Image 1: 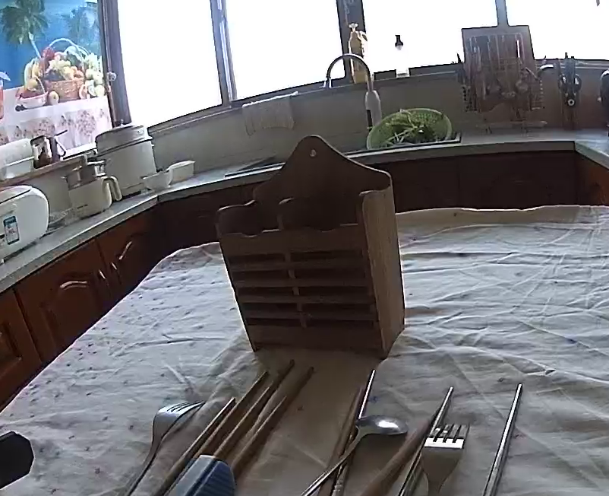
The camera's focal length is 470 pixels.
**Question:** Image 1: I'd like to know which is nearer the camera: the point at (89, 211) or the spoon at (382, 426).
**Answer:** the spoon at (382, 426)

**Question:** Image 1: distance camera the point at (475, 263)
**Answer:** 21.1 in

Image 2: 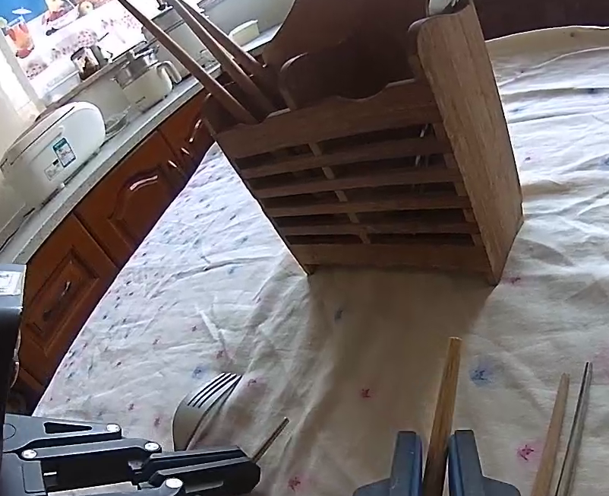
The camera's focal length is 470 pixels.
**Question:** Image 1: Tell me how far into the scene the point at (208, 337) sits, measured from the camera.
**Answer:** 19.7 in

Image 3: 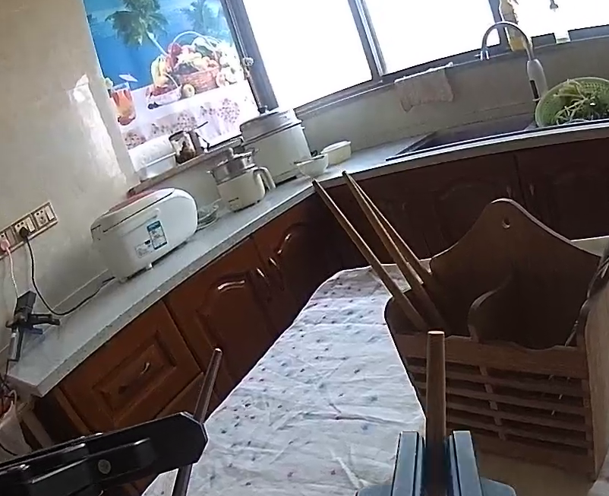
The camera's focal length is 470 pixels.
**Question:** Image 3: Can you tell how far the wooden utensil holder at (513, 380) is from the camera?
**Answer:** 10.5 in

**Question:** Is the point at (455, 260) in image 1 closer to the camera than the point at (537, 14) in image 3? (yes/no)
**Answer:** yes

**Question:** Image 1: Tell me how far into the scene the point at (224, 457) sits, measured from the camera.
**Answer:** 11.9 in

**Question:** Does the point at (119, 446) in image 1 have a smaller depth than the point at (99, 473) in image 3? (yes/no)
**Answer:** no

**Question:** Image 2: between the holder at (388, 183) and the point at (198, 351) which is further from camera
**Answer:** the point at (198, 351)

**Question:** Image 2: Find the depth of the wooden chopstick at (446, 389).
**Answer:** 5.1 in

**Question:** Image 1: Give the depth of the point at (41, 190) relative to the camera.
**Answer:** 68.5 in

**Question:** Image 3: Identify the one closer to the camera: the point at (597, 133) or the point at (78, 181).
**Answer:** the point at (597, 133)

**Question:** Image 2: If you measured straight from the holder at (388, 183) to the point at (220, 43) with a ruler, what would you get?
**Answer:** 6.0 in

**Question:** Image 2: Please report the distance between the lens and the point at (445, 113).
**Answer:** 7.2 in

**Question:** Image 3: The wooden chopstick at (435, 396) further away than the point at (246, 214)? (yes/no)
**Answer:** no

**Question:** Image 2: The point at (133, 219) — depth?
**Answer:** 47.9 in

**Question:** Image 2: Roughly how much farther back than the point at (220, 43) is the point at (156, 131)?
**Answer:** 40.3 in

